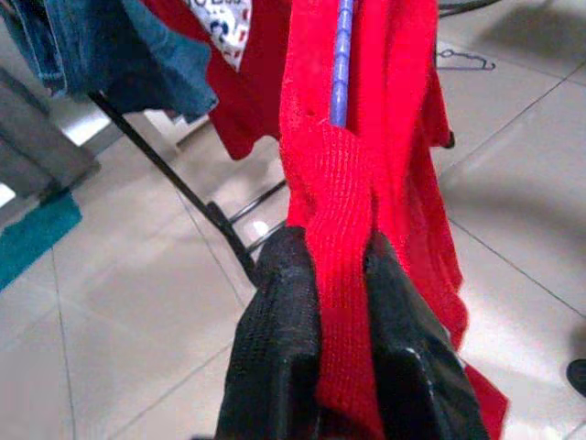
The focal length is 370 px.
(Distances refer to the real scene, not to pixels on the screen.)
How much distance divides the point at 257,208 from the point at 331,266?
1062 mm

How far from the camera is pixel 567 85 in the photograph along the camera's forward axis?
984 mm

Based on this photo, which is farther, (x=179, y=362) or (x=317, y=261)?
(x=179, y=362)

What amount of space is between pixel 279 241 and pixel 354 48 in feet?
0.257

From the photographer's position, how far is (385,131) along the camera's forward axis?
11.3cm

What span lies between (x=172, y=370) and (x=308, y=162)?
3.214 feet

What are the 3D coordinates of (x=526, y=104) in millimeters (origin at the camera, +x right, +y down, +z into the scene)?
(618, -307, 994)

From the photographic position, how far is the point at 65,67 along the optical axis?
556 mm

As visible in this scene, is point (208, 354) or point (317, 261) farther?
point (208, 354)

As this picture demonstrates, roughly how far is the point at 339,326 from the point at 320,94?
74 millimetres

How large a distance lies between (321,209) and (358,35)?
7.5 cm

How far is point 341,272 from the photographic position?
63 mm

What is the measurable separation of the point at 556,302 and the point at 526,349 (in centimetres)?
11.5

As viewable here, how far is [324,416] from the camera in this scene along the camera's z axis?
0.058m

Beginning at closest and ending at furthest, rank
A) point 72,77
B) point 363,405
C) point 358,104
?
point 363,405 < point 358,104 < point 72,77

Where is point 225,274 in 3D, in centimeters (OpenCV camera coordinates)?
(-19.6, 15.4, 102.6)

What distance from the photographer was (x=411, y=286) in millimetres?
63

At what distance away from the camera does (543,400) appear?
0.656 metres

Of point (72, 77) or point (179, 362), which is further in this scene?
point (179, 362)

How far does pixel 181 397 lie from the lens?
885 millimetres

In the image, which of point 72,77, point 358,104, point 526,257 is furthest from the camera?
point 526,257

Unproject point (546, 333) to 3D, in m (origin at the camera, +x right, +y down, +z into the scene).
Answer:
(0.479, 0.219, 0.708)

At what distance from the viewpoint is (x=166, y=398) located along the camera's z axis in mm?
895
